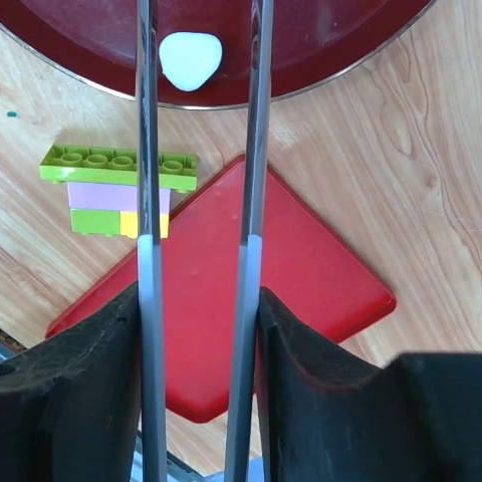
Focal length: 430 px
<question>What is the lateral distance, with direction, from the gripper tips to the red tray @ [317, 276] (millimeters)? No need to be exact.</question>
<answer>89 mm right.</answer>
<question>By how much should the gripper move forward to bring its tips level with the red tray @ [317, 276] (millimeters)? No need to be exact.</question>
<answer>125 mm.</answer>
